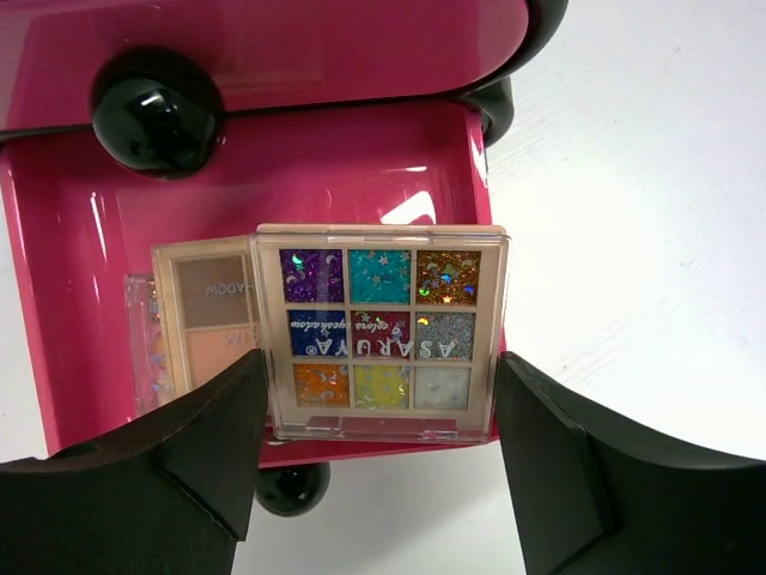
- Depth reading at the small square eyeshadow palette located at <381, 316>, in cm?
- About 13.4 centimeters
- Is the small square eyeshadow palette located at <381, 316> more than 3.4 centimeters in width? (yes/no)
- Yes
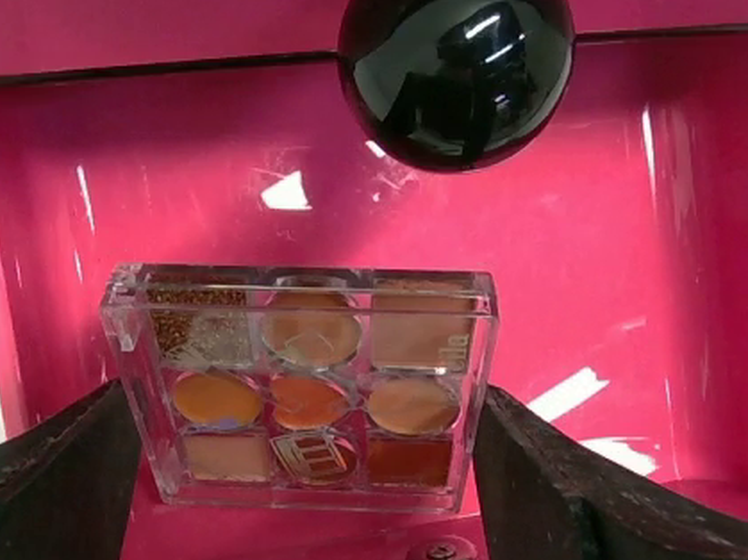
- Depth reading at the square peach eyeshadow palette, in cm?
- About 12.4 centimeters
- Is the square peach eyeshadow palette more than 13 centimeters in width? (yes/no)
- No
